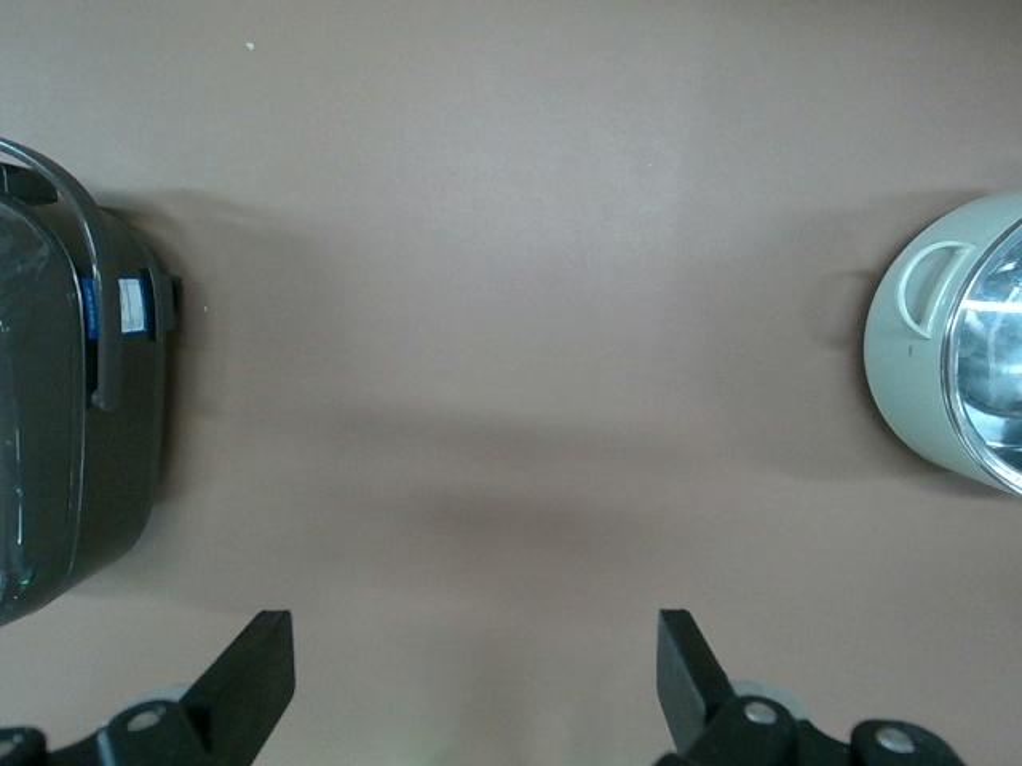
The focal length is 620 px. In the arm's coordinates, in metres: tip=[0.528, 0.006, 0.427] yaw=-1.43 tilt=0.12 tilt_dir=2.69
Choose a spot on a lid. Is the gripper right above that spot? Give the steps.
Lid: at (40, 304)
Spot straight below the gripper: (536, 369)
Error right in the image ≈ -0.345 m
Error up in the image ≈ 0.078 m
Image right, in the arm's axes = (cos(yaw), sin(yaw)) = (cos(-1.43), sin(-1.43)) = (0.140, -0.990)
Image up, in the arm's axes = (-sin(yaw), cos(yaw)) = (0.990, 0.140)
Move = error right · image right + error up · image up = -0.345 · (0.140, -0.990) + 0.078 · (0.990, 0.140) = (0.029, 0.352) m
Target = tip + move = (0.528, 0.006) + (0.029, 0.352) = (0.557, 0.358) m
Length of the move = √(0.029² + 0.352²) = 0.353 m
Lined up (within 0.02 m)? 0.353 ≥ 0.02, so no
